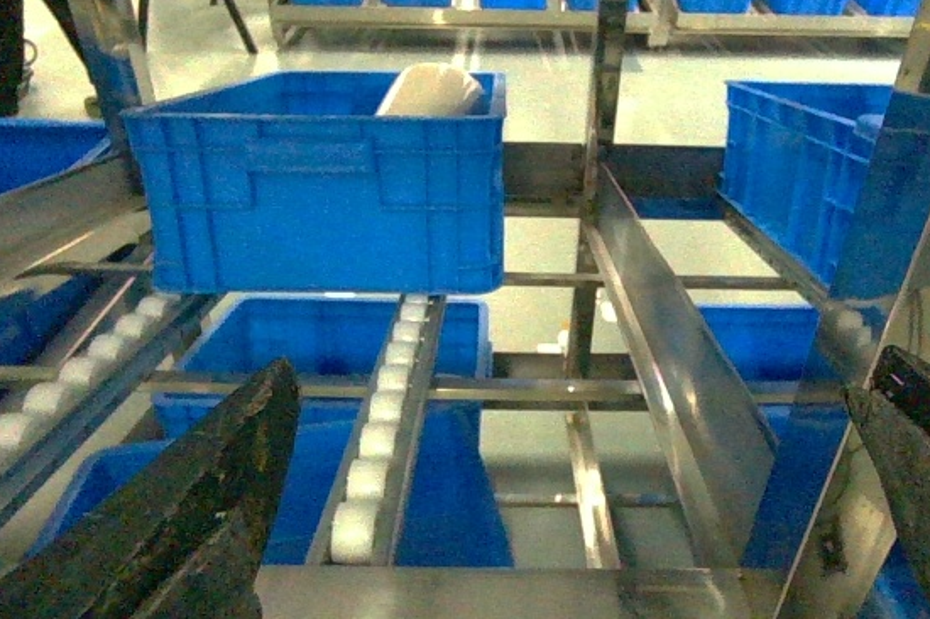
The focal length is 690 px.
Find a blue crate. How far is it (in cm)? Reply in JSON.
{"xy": [318, 195], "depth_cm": 58.8}
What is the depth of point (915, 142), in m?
0.204
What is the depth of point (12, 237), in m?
0.754
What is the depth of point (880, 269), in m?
0.220
